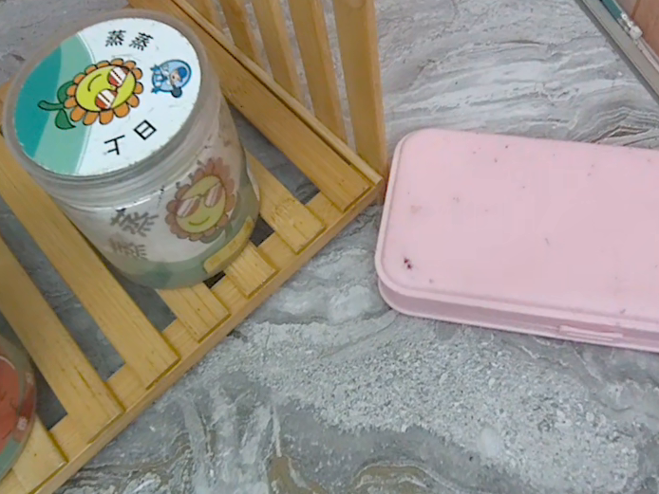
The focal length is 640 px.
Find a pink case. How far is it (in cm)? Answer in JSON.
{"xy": [611, 245], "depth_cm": 29.1}
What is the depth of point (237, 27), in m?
0.360
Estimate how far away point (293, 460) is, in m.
0.294
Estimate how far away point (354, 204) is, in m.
0.327
